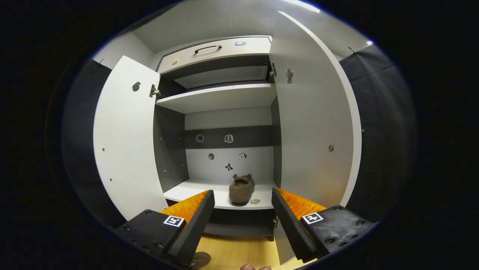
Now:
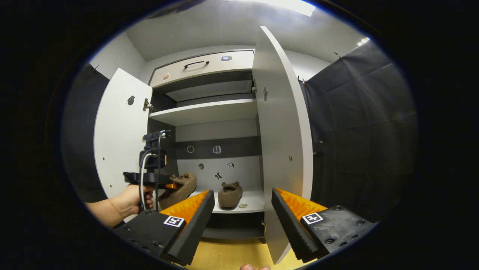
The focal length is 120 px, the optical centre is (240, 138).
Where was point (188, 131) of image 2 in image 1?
[198, 119]
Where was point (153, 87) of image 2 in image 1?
[161, 74]
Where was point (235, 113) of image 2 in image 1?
[250, 99]
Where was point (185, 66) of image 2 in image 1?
[196, 51]
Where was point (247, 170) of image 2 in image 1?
[260, 162]
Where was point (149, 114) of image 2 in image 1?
[156, 100]
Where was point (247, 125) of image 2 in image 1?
[262, 113]
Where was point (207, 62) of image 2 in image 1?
[219, 47]
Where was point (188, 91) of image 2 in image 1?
[198, 77]
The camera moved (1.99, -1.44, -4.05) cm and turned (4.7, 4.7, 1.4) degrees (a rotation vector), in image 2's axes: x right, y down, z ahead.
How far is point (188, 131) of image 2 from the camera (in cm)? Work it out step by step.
Same point in image 1: (198, 119)
Lens distortion: small
With the camera's turn undone = (198, 119) rotated by (-4.7, -4.7, -1.4) degrees = (187, 130)
Disparity in x = 187 - 188 = -1 px, too small to triangulate
Estimated depth ≈ 67.7 cm
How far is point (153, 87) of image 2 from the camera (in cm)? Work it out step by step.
Same point in image 1: (161, 74)
Lens distortion: too large to triangulate
Estimated depth ≈ 40.2 cm
